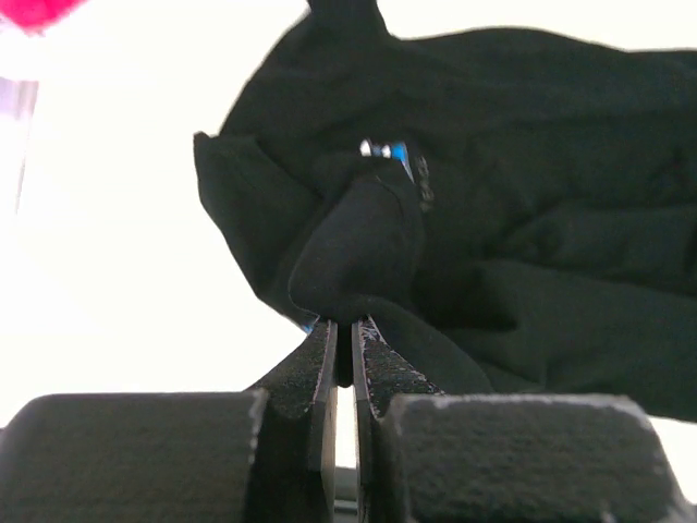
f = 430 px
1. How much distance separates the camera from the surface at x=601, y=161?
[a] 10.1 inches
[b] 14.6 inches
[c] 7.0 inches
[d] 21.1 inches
[b] 14.6 inches
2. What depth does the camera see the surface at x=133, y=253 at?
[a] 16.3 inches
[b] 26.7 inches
[a] 16.3 inches
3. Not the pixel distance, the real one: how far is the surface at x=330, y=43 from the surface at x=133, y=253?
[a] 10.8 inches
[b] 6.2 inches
[a] 10.8 inches
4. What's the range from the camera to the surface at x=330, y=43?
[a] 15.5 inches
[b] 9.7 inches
[a] 15.5 inches
